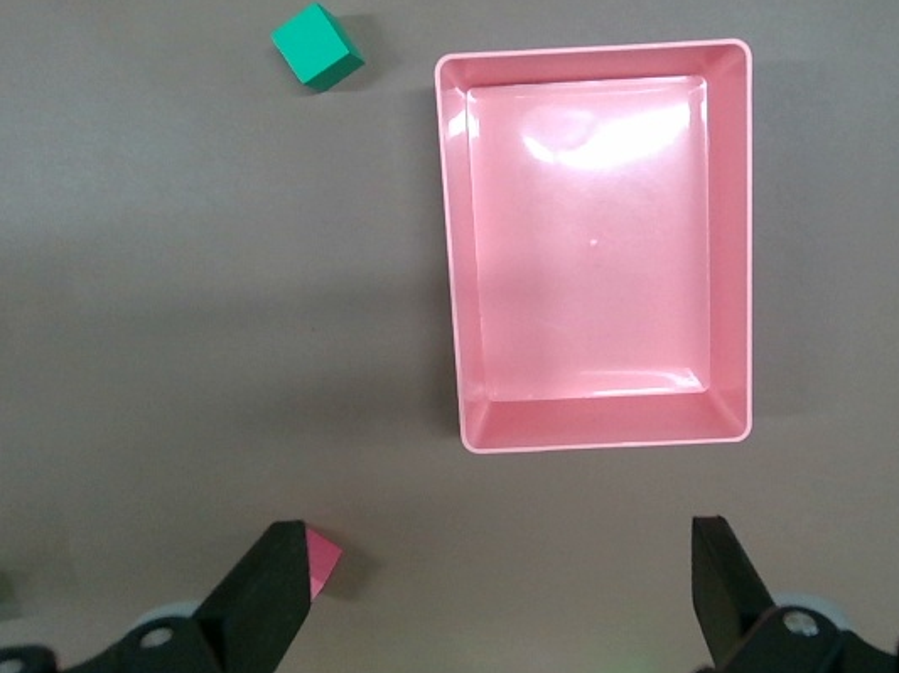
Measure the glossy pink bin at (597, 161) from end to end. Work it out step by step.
Physical span ≈ 32.5 cm
Endpoints: (591, 48), (610, 445)
Apparent span = √((610 − 591)² + (445 − 48)²) = 397 px
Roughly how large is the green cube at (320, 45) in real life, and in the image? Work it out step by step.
Physical span ≈ 5.4 cm
Endpoints: (290, 67), (343, 30)
Apparent span = √((343 − 290)² + (67 − 30)²) = 65 px
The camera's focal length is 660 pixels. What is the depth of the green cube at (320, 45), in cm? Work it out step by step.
Distance from the camera = focal length × physical span / apparent span = 660 × 5.4 / 65 = 54.8 cm
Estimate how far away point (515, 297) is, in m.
0.629
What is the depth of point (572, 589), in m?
0.678
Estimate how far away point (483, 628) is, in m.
0.688
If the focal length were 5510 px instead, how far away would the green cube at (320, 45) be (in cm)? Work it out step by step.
Distance from the camera = focal length × physical span / apparent span = 5510 × 5.4 / 65 = 457.8 cm
